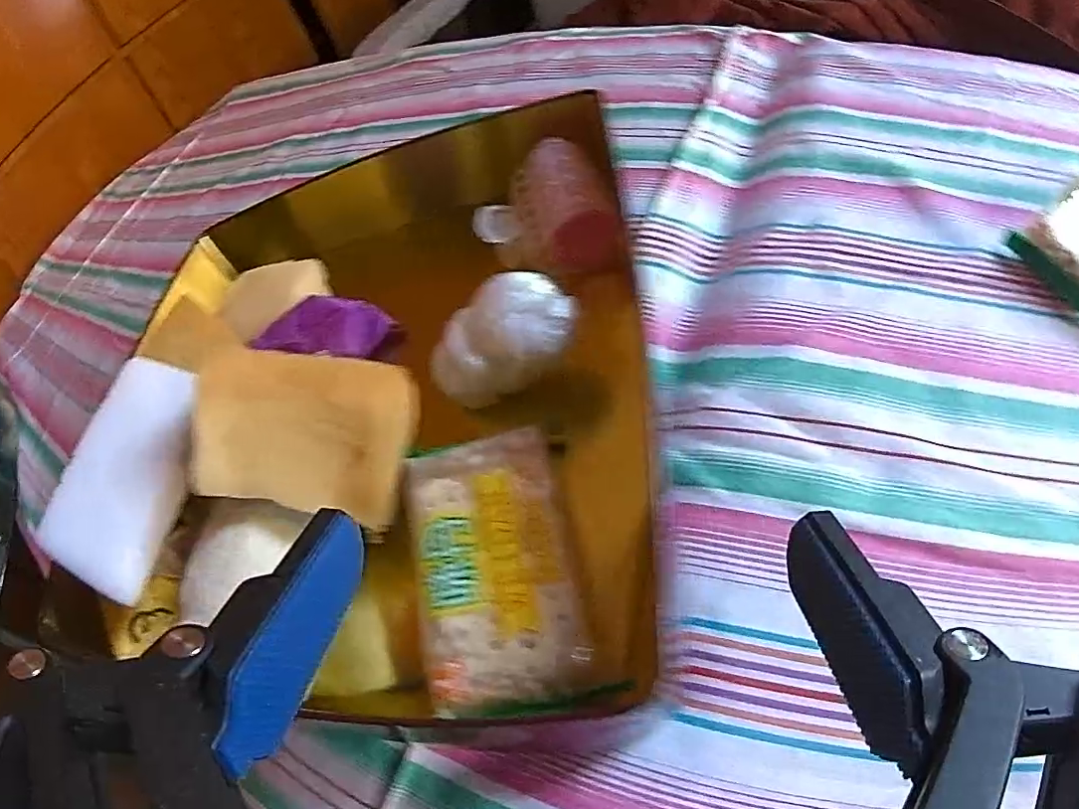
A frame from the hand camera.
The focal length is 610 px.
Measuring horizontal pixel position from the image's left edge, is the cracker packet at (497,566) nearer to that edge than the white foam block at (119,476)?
no
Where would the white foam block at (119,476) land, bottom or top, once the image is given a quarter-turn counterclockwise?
bottom
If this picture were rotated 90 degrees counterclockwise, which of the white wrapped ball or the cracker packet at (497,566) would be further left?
the white wrapped ball
